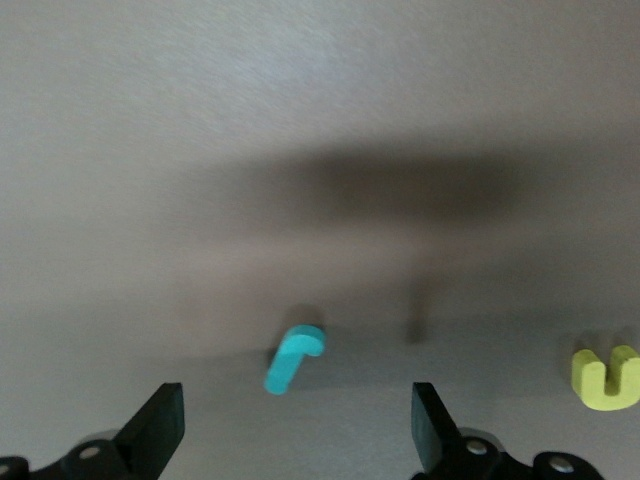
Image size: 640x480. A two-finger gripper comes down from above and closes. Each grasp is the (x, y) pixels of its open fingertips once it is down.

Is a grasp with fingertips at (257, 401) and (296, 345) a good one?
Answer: No

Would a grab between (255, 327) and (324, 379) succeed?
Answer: Yes

